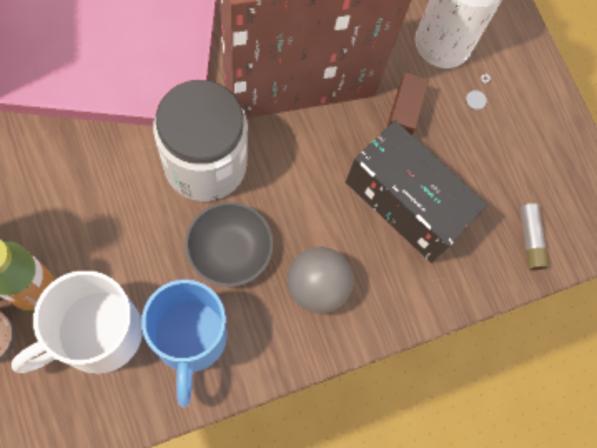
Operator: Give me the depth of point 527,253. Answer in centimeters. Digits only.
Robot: 79.9
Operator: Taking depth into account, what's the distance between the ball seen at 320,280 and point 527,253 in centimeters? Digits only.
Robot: 24.1
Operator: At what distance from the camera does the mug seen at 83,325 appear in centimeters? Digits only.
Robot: 75.1
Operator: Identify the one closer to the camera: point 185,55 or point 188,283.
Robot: point 188,283
